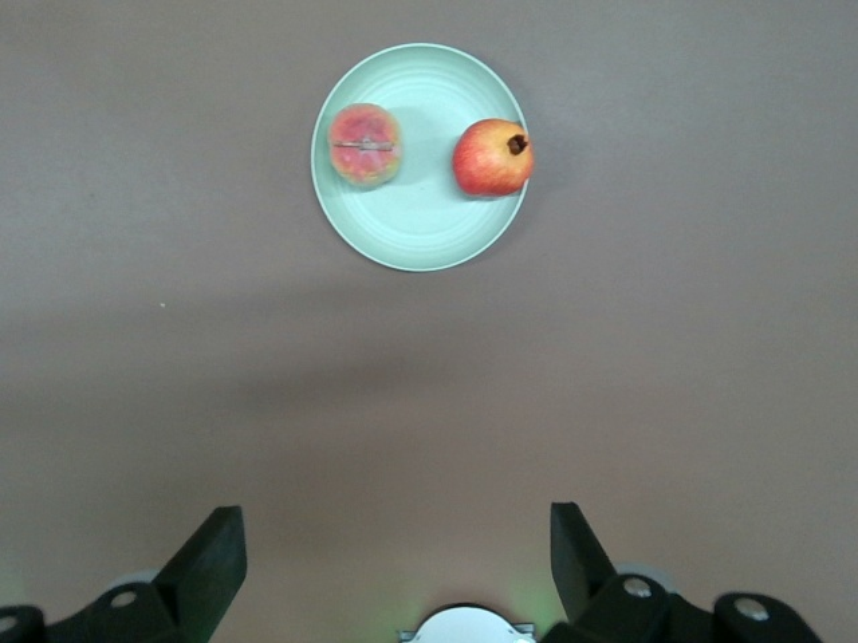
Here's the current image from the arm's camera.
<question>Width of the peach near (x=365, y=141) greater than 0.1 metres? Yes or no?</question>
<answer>No.</answer>
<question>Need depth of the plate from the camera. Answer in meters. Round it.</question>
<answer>0.57</answer>
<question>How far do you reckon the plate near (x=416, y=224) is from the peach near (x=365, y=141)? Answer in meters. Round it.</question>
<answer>0.11</answer>
